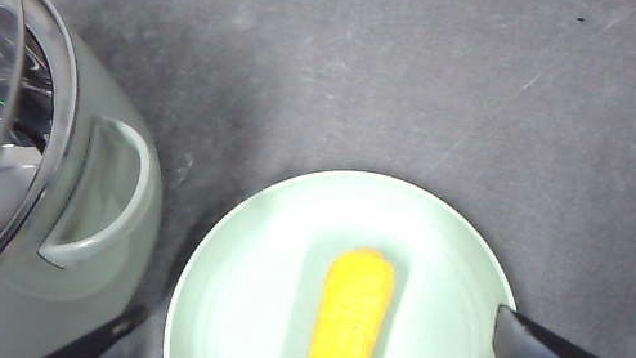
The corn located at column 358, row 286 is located 0.190 metres from the end effector's fingertips.
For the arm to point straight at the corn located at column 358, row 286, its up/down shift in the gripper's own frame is 0.085 metres down.
